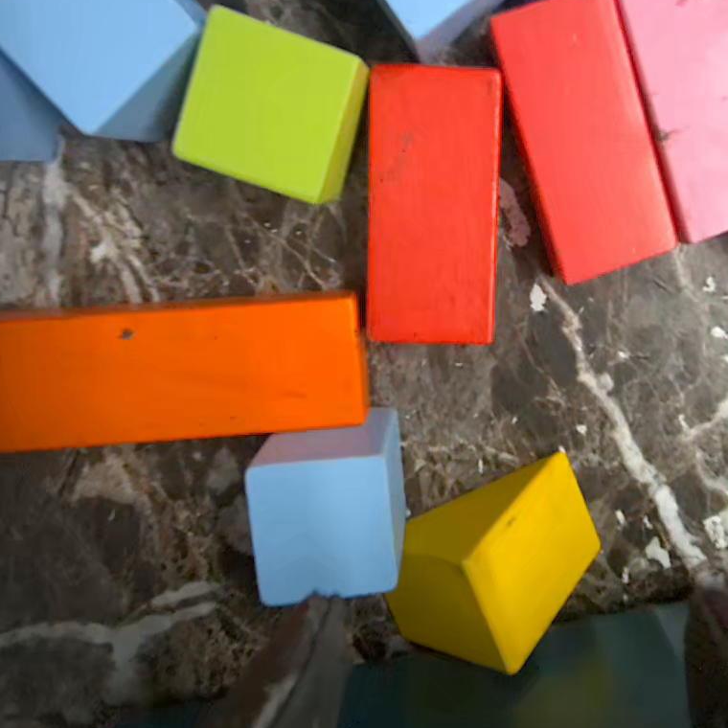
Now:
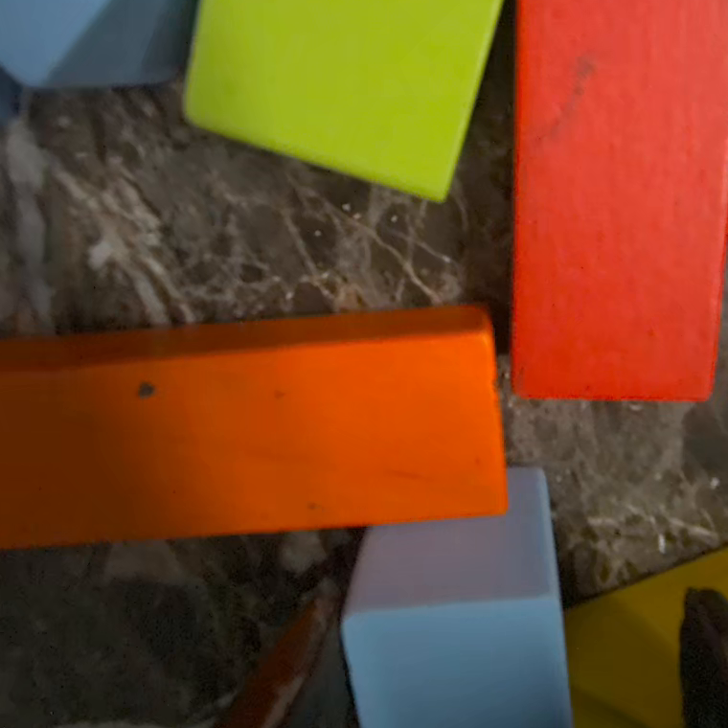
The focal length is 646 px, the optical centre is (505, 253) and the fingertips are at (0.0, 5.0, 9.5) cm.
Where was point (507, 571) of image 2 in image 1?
[358, 448]
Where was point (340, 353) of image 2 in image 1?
[257, 311]
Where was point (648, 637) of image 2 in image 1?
[466, 532]
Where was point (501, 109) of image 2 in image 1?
[368, 166]
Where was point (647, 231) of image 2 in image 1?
[448, 234]
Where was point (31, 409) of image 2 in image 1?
[46, 347]
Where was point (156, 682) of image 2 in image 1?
[104, 586]
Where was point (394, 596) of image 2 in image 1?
[284, 457]
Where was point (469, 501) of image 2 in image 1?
[338, 414]
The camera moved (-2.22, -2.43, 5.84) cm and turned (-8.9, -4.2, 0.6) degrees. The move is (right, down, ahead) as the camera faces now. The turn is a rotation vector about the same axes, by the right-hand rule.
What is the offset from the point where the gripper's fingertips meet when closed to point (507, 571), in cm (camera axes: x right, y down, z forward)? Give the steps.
Match in image 1: (358, 448)
Lens distortion: small
With the camera's turn undone = (358, 448) rotated by (8.9, 4.2, -0.6) degrees = (413, 342)
Disparity in y = 342 − 571 = -229 px
Pixels from centre = 342 − 253 = 89 px
Depth = (focal length × move down − pixels from centre × move ahead) / disparity = (646 × (-2.43) − 89 × 5.84) / (-229) = (-1569.78 − 519.76) / (-229) = -2089.54 / (-229) = 9.1 cm
Right of the camera ≈ 0.0 cm
Down from the camera ≈ 4.2 cm
Offset = (right, down, depth) − fingertips = (0.0, 4.2, 9.1) − (0.0, 5.0, 9.5) = (0.0, -0.8, -0.4) cm
Is that point where the fingertips would close? yes
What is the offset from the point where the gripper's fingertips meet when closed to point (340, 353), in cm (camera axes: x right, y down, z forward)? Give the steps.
Match in image 1: (257, 311)
Lens distortion: small
With the camera's turn undone = (257, 311) rotated by (8.9, 4.2, -0.6) degrees = (311, 212)
Disparity in y = 212 − 353 = -141 px
Pixels from centre = 212 − 253 = -41 px
Depth = (focal length × move down − pixels from centre × move ahead) / disparity = (646 × (-2.43) − (-41) × 5.84) / (-141) = (-1569.78 − (-239.44)) / (-141) = -1330.34 / (-141) = 9.4 cm
Right of the camera = (x − centre x) × depth / focal length = (340 − 505) × 9.4 / 646 = -2.4 cm
Down from the camera = (y − centre y) × depth / focal length = (353 − 253) × 9.4 / 646 = 1.5 cm
Offset = (right, down, depth) − fingertips = (-2.4, 1.5, 9.4) − (0.0, 5.0, 9.5) = (-2.4, -3.5, -0.1) cm
Is that point where the fingertips would close? no
